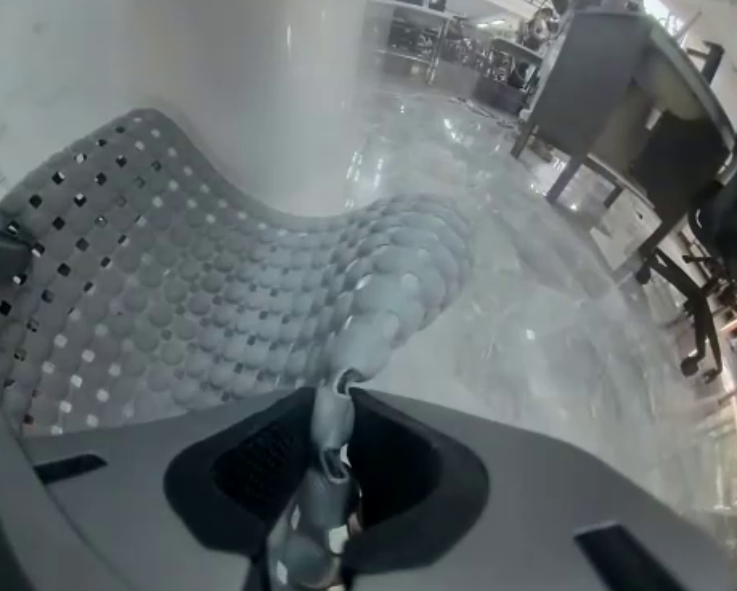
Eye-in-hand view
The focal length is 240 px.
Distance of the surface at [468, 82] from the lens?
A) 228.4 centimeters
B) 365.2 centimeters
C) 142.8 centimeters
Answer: A
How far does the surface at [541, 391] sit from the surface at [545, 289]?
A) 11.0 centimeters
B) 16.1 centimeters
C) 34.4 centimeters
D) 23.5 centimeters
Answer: D
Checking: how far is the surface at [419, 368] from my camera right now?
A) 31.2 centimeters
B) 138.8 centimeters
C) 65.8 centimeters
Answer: A
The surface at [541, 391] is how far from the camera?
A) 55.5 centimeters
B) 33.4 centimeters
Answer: B
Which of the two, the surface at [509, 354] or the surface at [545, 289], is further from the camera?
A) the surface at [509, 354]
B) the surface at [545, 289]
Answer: B
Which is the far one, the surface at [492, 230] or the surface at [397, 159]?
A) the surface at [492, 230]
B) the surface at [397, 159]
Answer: B
